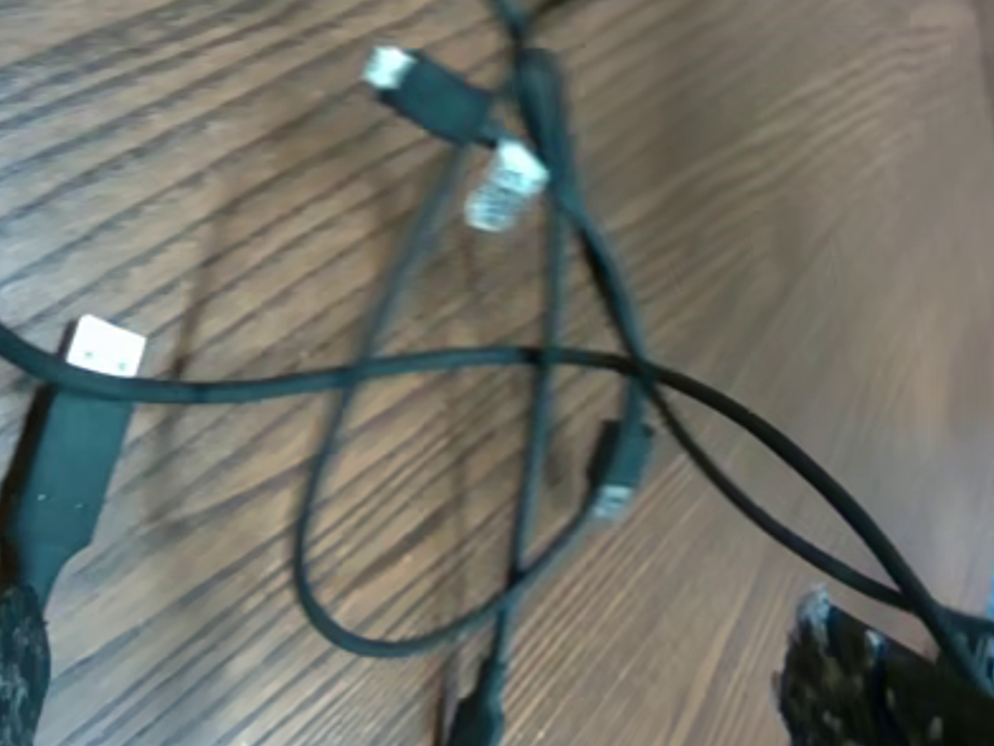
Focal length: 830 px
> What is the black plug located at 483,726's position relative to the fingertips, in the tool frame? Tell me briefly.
1.5 cm to the right, 10.4 cm down and 7.1 cm forward.
